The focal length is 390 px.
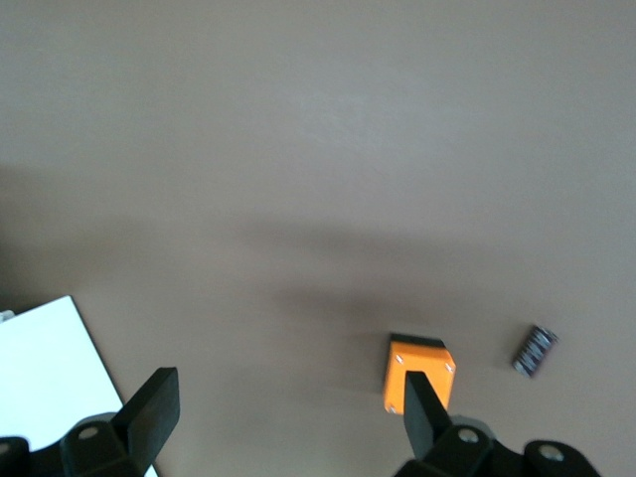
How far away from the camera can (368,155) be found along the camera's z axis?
47.8 centimetres

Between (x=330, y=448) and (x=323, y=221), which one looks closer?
(x=323, y=221)

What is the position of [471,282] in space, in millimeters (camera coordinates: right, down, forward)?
(194, 55, 494)

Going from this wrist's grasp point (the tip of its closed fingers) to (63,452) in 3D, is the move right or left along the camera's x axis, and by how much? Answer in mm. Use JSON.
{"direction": "left", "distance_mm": 56}

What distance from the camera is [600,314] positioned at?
484 mm

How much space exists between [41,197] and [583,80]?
27.99 inches

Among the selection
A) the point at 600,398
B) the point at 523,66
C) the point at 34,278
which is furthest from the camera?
the point at 34,278

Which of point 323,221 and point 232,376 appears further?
point 232,376

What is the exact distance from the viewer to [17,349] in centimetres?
46.3

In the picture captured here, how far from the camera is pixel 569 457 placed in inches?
3.63

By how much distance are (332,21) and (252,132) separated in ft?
0.534

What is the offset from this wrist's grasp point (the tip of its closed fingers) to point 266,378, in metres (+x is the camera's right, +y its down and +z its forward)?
(-0.066, 0.138, 0.386)

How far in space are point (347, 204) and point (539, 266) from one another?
0.254 m

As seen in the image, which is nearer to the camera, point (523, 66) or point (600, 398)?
point (523, 66)

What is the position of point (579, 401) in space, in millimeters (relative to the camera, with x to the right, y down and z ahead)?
(346, 216, 508)

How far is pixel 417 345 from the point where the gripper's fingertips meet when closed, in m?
0.358

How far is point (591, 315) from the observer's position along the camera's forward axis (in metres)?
0.486

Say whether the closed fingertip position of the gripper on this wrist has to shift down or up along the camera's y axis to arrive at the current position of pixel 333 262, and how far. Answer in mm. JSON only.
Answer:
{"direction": "up", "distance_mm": 30}

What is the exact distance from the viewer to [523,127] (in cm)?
45.4

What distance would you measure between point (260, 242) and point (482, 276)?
0.291 meters

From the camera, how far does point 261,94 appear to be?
478 millimetres

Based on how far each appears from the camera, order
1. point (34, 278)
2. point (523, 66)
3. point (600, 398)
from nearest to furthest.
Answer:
point (523, 66)
point (600, 398)
point (34, 278)

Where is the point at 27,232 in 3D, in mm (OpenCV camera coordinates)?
(-420, -11, 545)

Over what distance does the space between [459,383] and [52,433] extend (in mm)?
533

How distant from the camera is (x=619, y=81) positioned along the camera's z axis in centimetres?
43.4

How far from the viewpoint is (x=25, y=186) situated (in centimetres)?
53.2

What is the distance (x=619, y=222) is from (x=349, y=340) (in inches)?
14.41
